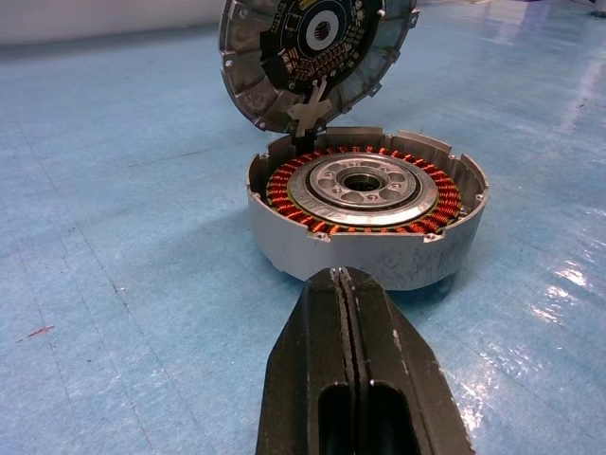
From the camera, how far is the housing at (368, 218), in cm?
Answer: roughly 13.2 cm
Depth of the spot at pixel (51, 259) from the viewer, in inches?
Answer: roughly 5.9 in
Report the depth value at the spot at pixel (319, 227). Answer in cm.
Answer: roughly 12.7 cm
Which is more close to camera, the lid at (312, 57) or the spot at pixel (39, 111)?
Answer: the lid at (312, 57)
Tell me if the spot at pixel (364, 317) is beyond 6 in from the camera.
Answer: no
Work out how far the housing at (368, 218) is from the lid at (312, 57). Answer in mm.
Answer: roughly 73 mm
